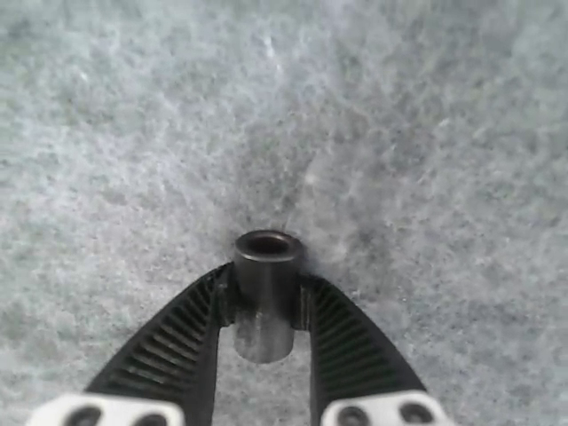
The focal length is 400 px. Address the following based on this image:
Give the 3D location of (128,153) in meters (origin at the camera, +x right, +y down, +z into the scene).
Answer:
(-0.043, -0.016, 0.113)

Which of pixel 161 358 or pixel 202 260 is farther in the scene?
pixel 202 260

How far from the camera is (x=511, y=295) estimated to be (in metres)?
0.125

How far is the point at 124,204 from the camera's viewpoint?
0.389 feet

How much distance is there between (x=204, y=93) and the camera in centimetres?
10.7

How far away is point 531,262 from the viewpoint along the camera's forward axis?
12.1 cm

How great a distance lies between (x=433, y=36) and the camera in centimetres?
10.0

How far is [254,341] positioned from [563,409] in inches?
4.52

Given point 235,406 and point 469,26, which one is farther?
point 235,406

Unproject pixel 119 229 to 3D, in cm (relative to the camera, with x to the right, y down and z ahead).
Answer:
(-4.8, 0.6, 12.1)

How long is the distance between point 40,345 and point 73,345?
1.1 cm

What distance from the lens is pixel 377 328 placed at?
9.8 centimetres

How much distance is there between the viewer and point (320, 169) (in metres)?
0.113

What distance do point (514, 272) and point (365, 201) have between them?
52 millimetres

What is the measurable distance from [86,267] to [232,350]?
0.054m

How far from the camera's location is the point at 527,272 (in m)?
0.122

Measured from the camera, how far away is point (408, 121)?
0.353 feet

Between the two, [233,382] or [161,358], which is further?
[233,382]

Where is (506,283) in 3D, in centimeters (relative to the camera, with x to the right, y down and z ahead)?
(6.9, 2.3, 12.4)

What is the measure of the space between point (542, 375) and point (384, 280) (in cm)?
6.7

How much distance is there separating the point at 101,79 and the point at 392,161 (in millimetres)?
81
